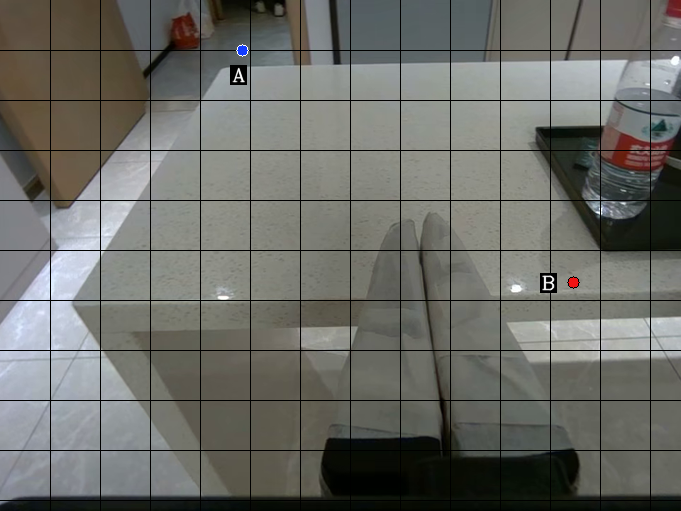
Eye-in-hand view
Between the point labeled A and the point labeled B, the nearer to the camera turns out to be the point labeled B.
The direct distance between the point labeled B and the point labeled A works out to 417.0 centimeters.
